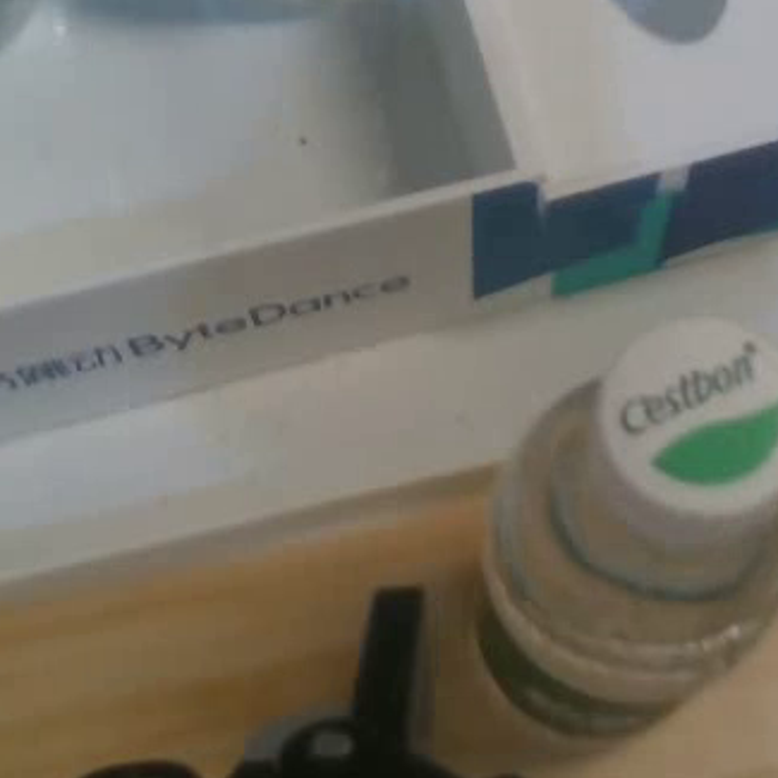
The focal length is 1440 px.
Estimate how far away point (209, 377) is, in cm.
40.7
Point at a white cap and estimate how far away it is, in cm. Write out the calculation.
Location: (700, 429)
Endpoints: (700, 319), (700, 544)
Apparent size = 544 - 319 = 225 px
Real size ~ 3.6 cm
Distance = focal length * real size / apparent size = 1440 * 3.6 / 225 = 23.0 cm
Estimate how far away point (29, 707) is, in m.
0.382
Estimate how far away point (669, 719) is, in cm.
38.6
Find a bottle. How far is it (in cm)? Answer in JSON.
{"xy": [647, 515], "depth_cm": 22.8}
